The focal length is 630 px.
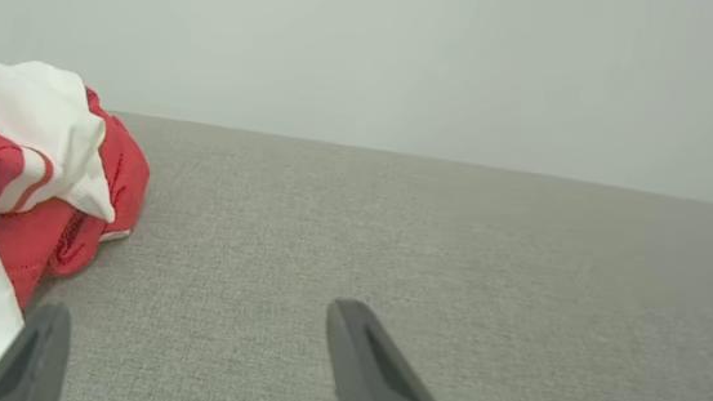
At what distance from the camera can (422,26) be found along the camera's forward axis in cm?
67.9

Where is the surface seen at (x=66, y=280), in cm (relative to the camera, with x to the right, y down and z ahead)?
(-13.3, 3.5, 27.1)

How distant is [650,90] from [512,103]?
0.409ft

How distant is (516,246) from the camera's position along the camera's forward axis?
1.248 ft

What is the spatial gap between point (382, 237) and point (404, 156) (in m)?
0.142

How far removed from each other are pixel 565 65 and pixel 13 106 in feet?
1.840

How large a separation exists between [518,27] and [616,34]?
3.46 inches

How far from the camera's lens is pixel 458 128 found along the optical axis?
0.720 meters

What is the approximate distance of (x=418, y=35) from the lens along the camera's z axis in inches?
26.81

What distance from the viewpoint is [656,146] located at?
73.2cm

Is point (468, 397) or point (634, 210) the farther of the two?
point (634, 210)

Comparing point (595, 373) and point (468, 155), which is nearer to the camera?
point (595, 373)

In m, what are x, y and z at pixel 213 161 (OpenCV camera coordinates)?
(-0.094, -0.027, 0.419)

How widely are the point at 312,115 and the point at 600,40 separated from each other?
0.276 meters

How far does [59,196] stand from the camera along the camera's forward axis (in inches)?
10.11

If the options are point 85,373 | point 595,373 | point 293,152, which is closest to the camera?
point 85,373

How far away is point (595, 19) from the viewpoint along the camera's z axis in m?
0.681

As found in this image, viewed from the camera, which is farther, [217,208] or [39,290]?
[217,208]

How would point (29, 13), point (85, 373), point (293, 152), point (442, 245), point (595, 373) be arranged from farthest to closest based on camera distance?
1. point (29, 13)
2. point (293, 152)
3. point (442, 245)
4. point (595, 373)
5. point (85, 373)

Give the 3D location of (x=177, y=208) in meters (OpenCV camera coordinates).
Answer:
(-0.101, 0.003, 0.351)

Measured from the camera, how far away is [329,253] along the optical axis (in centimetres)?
33.5

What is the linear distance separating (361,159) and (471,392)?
0.237 m

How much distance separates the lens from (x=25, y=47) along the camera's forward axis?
66.0cm
